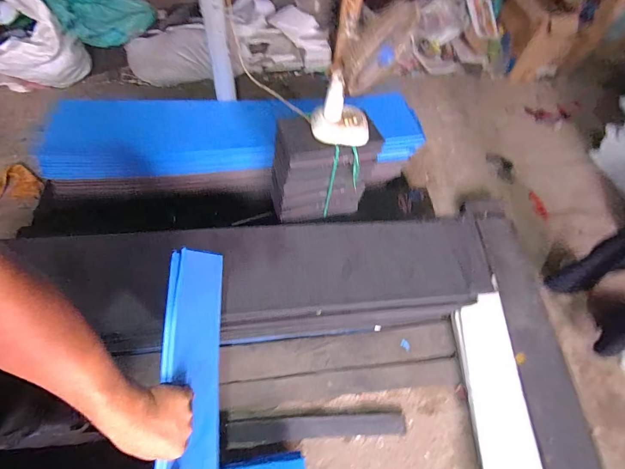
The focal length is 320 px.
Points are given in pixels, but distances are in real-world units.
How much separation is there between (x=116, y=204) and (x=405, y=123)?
1.138 metres

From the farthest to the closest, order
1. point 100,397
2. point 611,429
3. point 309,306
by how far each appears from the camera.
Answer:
point 611,429, point 309,306, point 100,397

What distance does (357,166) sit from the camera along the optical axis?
0.941 m

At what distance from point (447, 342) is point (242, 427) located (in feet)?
2.459

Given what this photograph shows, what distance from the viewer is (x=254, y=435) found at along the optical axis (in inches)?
40.44

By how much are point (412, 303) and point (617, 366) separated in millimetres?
838

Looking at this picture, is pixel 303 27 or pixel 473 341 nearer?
pixel 473 341

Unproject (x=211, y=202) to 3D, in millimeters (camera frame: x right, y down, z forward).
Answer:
(-413, -131, 1319)

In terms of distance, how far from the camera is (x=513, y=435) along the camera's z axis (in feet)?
3.401

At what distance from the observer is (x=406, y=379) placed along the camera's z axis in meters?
1.133

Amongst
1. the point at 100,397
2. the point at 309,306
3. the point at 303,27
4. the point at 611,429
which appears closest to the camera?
the point at 100,397

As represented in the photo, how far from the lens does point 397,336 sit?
119.4 cm

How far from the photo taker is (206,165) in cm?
121.7

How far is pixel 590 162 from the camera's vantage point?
5.547 ft

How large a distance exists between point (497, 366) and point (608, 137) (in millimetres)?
1399

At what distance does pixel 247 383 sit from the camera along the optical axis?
3.615 feet

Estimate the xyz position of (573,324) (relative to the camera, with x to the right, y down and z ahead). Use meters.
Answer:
(1.009, 0.346, 1.249)

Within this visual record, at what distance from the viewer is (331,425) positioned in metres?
1.069

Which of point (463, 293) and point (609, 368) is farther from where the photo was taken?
point (609, 368)

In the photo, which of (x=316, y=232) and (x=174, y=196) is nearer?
(x=316, y=232)

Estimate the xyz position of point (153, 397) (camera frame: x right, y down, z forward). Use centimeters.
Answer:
(-21.2, 21.6, 42.9)

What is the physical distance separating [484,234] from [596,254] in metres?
0.378

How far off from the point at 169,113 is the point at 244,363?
932 mm
